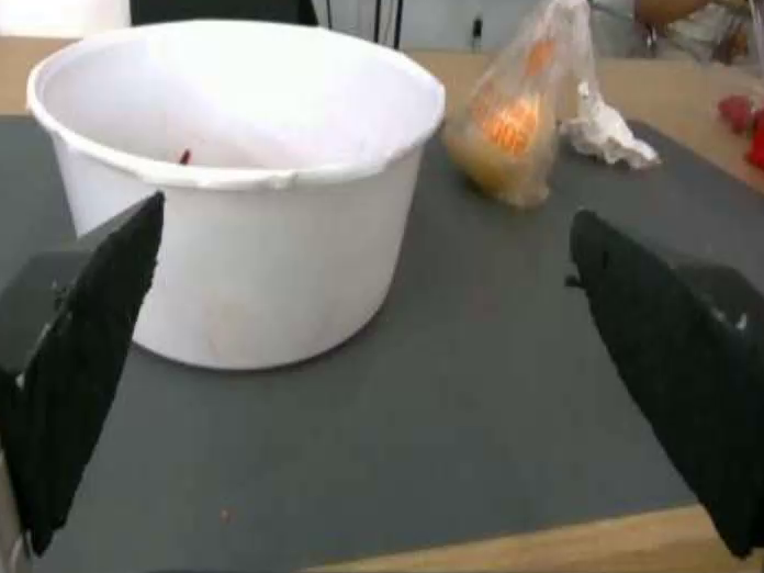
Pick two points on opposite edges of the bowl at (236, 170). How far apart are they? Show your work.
True span ~ 22.2 cm
Opposite edges: (236, 21), (236, 369)
Apparent span = 369 - 21 = 348 px
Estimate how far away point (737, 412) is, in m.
0.08
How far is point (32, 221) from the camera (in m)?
0.37
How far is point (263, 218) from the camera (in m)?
0.24
